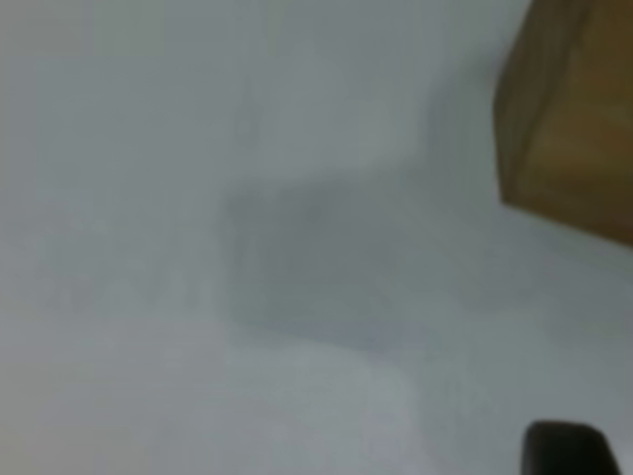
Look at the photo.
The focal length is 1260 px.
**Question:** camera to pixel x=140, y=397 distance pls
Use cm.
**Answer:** Around 17.9 centimeters

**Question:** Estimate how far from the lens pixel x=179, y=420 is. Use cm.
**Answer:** Around 18.0 centimeters

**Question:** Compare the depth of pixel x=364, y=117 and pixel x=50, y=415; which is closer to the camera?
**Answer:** Pixel x=364, y=117

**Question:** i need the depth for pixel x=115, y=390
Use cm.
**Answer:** Around 17.9 centimeters

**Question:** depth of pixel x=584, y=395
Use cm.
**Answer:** Around 17.0 centimeters

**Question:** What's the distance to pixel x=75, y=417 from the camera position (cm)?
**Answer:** Around 18.1 centimeters

